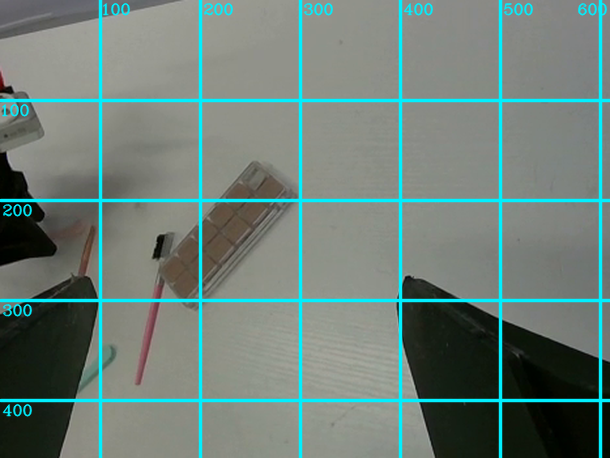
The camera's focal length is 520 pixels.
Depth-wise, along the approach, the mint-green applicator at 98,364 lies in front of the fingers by 11.4cm.
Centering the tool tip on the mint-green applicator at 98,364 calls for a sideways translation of 12.8cm to the left.
